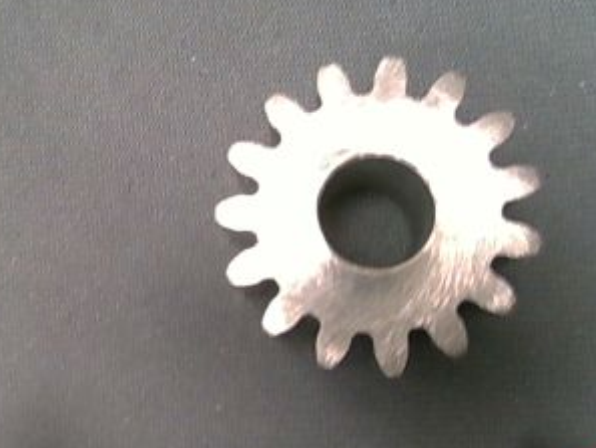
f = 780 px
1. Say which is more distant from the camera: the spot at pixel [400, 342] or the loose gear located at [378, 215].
The loose gear located at [378, 215]
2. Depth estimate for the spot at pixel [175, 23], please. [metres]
0.131 m
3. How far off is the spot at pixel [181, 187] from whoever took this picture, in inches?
5.0 in
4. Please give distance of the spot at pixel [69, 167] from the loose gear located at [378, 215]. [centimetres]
5.1 cm
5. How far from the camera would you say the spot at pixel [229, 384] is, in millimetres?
123 mm
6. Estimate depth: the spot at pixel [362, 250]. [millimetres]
125 mm
